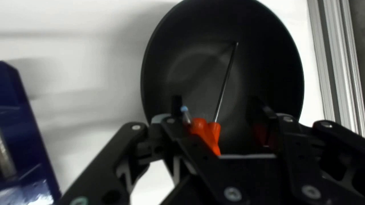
the slim metal shaft at (x=225, y=82) z distance from camera (millimeters): 277
Distance (the slim metal shaft at (x=225, y=82), the spot at pixel (x=339, y=51)) (millimeters): 209
depth of the spot at pixel (x=339, y=48) (millimeters): 335
viewer distance to the spot at pixel (x=339, y=51) (millimeters): 335
distance from camera to the spot at pixel (x=62, y=53) (millimeters): 215
d(the spot at pixel (x=88, y=189), the spot at pixel (x=96, y=192)) (millimeters): 3
